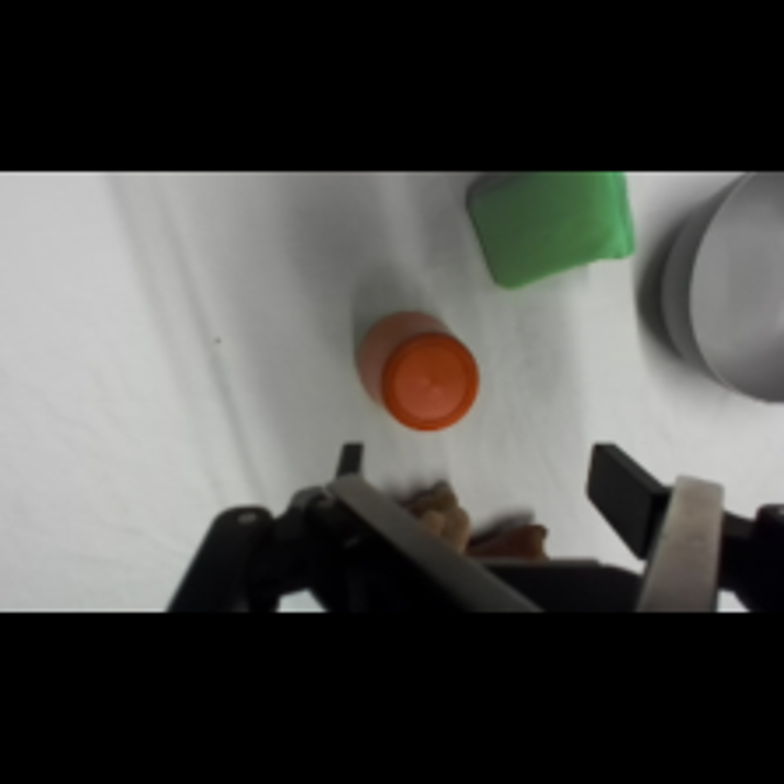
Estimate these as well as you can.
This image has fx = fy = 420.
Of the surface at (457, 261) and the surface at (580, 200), the surface at (580, 200) is higher.
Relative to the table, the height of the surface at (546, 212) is 47 millimeters.
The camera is 335 millimeters above the table.
